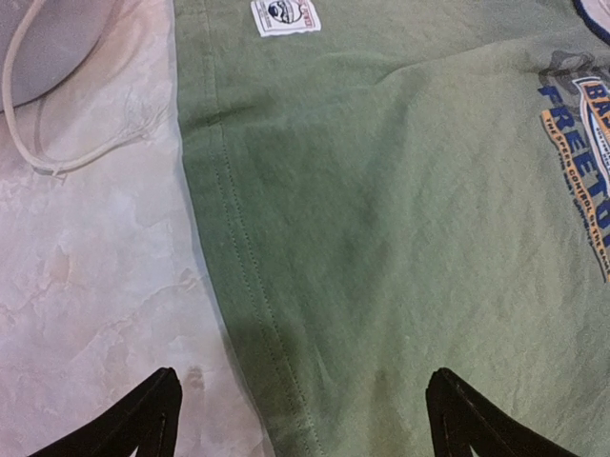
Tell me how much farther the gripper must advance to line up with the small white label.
approx. 6.5 inches
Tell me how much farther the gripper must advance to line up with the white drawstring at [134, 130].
approx. 4.2 inches
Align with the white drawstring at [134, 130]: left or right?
left
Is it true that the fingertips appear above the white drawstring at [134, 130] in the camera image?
no
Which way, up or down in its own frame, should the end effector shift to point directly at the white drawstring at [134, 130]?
up
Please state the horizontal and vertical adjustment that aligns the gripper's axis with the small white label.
left: 0.7 inches; up: 5.3 inches
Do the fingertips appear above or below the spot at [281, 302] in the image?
below
